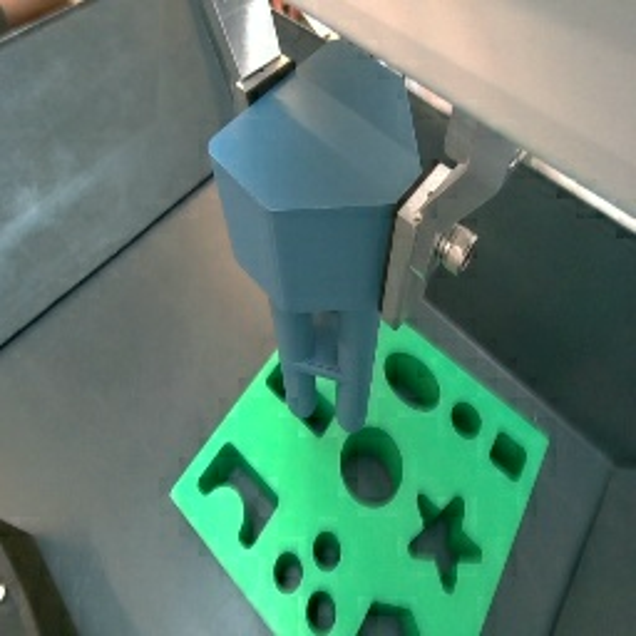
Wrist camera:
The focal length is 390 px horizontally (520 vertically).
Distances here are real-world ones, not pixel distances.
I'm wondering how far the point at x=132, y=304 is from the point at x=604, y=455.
51.7 centimetres
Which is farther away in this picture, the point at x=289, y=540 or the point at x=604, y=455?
the point at x=604, y=455
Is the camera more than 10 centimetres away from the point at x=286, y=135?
yes
